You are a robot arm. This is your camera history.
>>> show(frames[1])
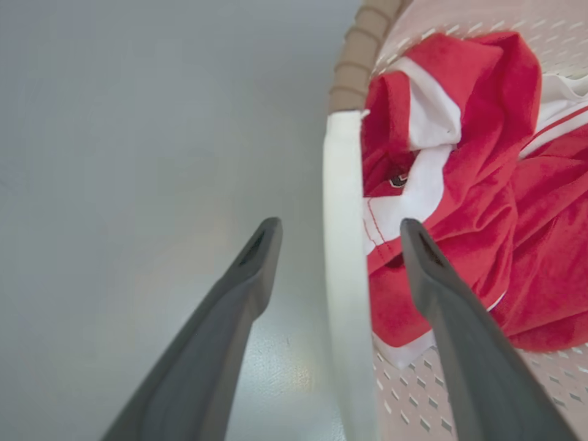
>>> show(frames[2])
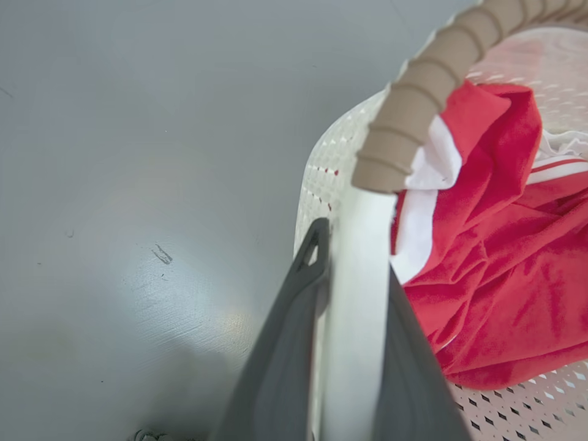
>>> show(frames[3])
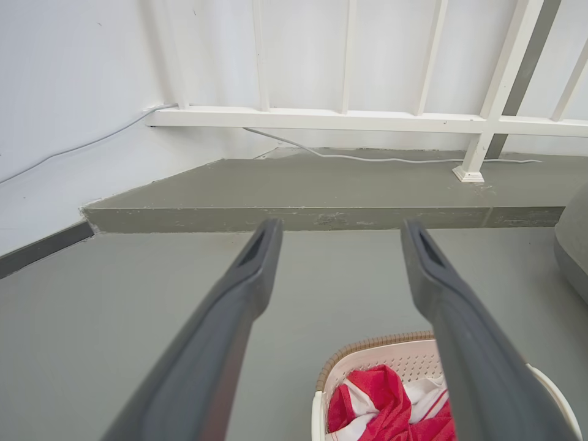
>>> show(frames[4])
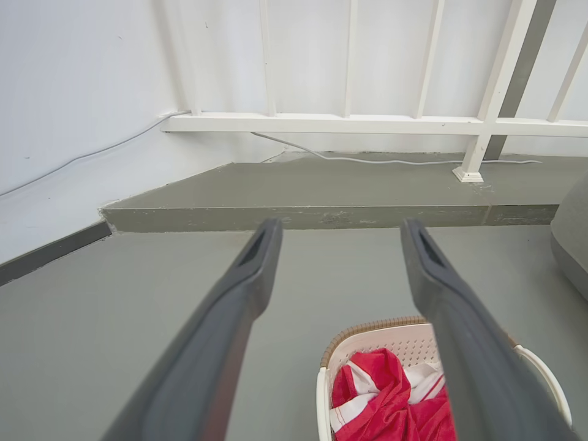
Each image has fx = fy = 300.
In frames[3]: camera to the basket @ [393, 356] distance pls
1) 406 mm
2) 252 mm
1
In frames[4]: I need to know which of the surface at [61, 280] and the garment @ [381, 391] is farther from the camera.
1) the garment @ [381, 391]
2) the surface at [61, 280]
2
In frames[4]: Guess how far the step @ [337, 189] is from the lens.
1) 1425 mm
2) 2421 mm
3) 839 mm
3
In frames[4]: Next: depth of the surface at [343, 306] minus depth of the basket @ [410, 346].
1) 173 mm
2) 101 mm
1
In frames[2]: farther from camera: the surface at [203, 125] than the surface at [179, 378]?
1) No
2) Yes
1
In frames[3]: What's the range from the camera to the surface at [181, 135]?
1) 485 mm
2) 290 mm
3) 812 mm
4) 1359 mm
3
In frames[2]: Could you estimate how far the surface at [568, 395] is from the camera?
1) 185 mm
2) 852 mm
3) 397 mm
1
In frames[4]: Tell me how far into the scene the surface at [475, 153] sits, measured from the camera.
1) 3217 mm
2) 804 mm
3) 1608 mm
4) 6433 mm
2
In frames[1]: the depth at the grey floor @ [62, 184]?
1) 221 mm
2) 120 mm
1
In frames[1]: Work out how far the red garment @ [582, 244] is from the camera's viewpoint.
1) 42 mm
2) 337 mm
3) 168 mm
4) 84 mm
3
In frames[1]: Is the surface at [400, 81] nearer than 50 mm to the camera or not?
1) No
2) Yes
1
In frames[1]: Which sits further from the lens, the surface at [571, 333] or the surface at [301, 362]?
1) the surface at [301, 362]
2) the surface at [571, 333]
1
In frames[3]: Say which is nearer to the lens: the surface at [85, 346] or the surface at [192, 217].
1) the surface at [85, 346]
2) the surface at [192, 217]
1
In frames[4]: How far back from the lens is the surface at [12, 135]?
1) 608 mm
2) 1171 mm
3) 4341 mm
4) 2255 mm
1
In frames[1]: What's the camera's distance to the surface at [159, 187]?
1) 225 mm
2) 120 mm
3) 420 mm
1
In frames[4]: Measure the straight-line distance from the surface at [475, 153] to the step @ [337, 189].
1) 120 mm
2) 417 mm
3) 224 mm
2
